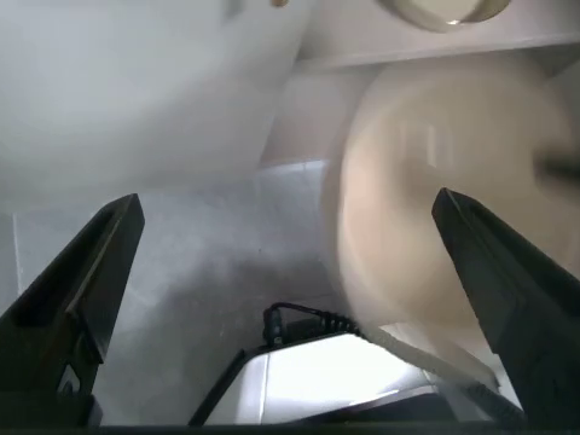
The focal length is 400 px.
Out of point [210, 156] and point [192, 261], closest to the camera is point [210, 156].
Out of point [12, 73] and point [38, 157], closest to the camera is point [12, 73].
Out of point [267, 300] and point [3, 186], closest to the camera is point [3, 186].
